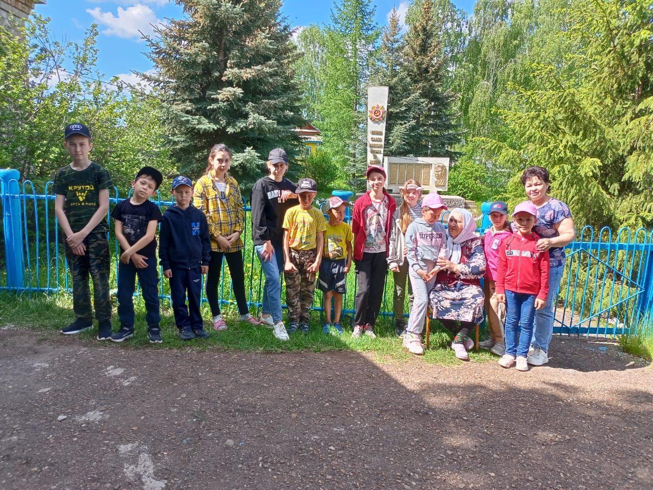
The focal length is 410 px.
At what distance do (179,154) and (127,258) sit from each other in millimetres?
9306

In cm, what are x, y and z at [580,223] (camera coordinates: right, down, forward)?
(446, -37, 723)

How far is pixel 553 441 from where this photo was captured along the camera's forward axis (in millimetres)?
2746

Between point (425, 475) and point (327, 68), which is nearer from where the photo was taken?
point (425, 475)

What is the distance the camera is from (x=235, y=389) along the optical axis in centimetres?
322

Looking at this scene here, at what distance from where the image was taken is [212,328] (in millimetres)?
4496

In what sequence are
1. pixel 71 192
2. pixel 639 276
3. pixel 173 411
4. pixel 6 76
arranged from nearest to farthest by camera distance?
pixel 173 411 → pixel 71 192 → pixel 639 276 → pixel 6 76

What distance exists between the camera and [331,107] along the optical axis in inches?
1062

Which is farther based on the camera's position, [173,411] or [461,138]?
[461,138]

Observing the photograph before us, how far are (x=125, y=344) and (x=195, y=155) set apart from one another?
927 centimetres

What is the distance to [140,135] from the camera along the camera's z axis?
388 inches

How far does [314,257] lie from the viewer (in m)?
4.27

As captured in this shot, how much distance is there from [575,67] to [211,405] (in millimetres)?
9747

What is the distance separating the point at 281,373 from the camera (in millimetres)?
3533

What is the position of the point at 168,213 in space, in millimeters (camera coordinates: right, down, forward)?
(-1480, -294, 3852)

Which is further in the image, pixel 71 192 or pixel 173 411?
pixel 71 192

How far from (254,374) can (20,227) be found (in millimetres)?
3703

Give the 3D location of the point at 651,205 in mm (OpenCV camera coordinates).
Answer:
(5157, -620, 6527)

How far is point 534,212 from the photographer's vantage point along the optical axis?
3.74m

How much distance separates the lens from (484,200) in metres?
21.1

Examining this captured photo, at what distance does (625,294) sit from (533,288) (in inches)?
146

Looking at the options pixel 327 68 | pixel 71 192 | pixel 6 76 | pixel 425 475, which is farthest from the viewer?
pixel 327 68

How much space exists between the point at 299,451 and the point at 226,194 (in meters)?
2.58
